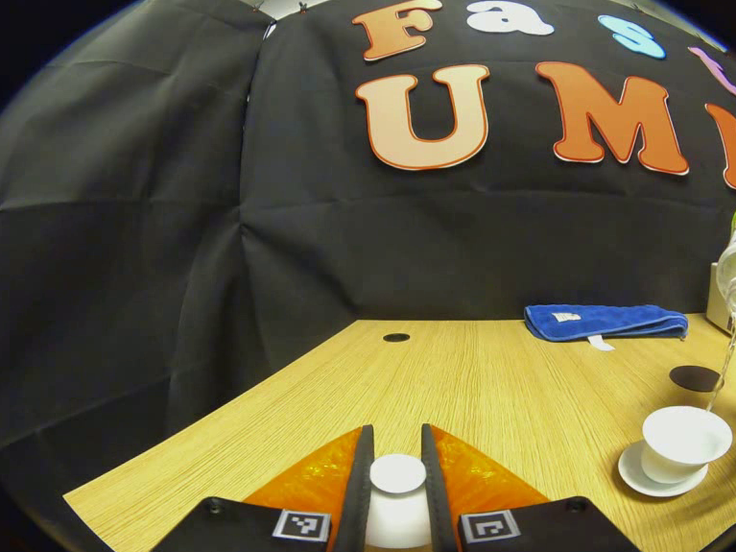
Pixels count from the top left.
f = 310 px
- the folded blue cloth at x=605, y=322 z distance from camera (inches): 19.1
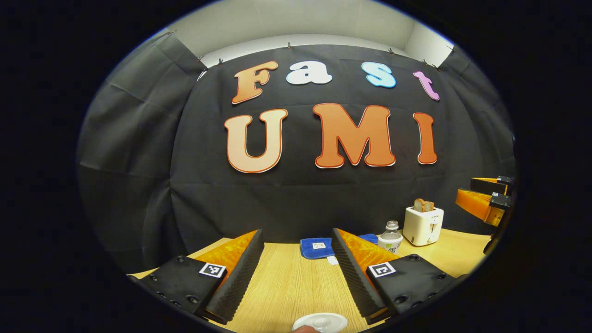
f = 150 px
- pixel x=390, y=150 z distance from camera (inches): 21.7
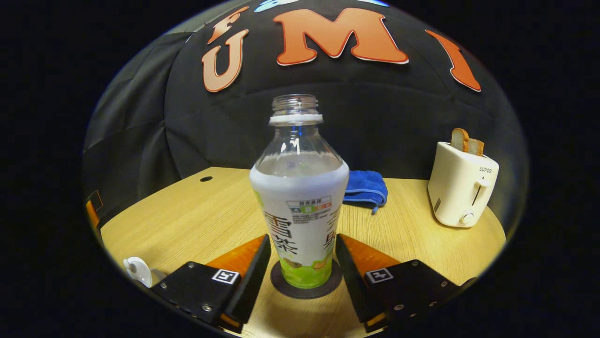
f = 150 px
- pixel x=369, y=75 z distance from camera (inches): 9.1
